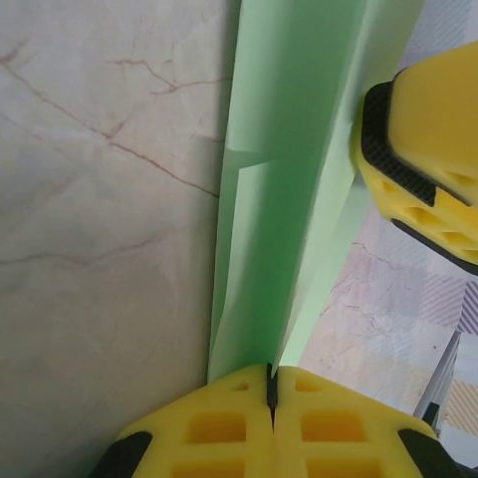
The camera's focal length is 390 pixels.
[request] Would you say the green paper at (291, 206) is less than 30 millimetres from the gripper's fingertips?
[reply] no
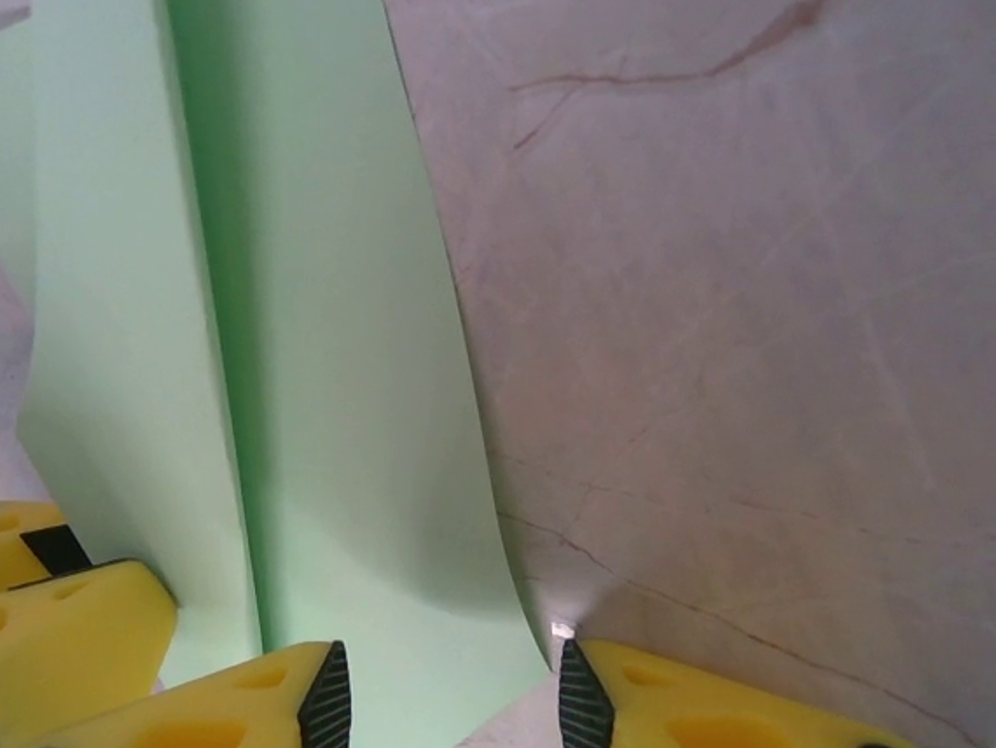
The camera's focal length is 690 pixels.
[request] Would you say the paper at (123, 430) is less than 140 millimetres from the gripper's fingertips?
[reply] yes
